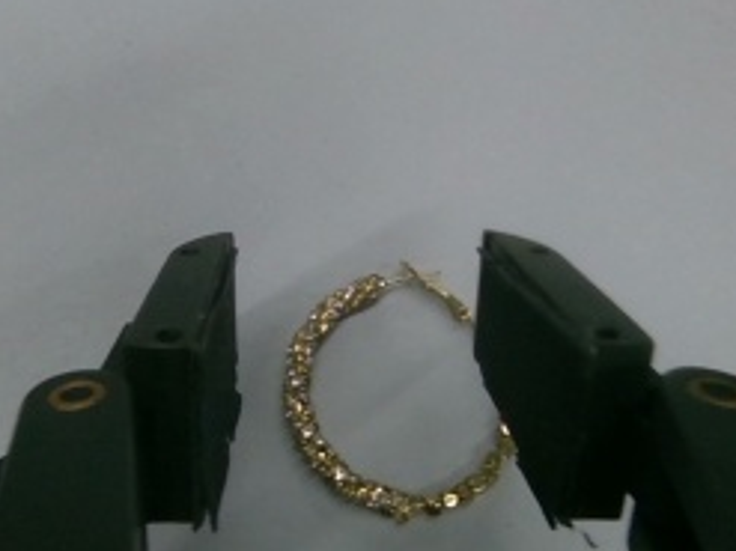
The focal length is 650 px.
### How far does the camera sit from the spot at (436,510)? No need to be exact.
Approximately 12cm.

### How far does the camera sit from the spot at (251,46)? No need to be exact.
Approximately 15cm.

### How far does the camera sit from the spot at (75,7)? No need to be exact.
Approximately 15cm.

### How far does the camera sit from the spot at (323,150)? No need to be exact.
Approximately 14cm.

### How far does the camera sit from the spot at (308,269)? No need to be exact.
Approximately 13cm.

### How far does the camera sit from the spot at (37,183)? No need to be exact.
Approximately 13cm.

